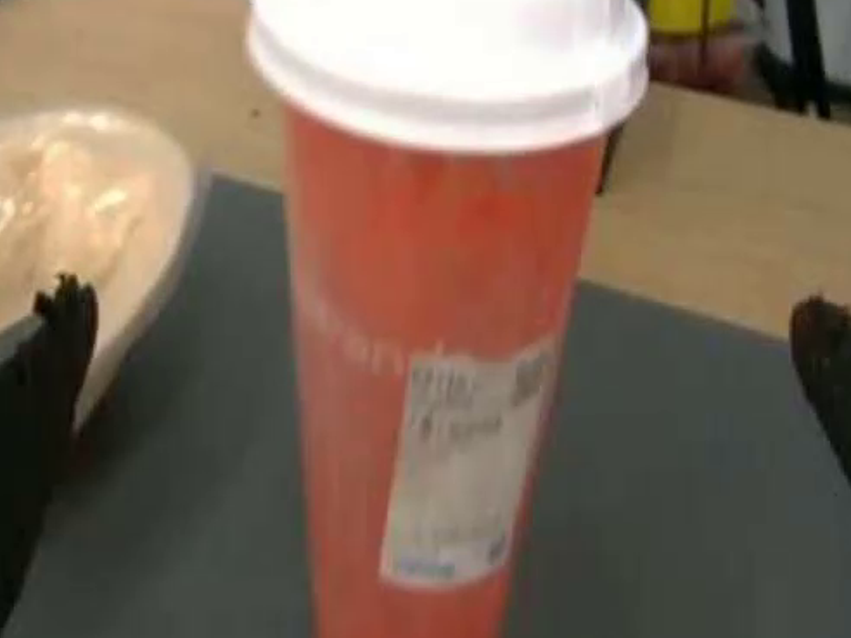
true length of the printed label: 2.3in
the red drink cup observed depth: 6.3in
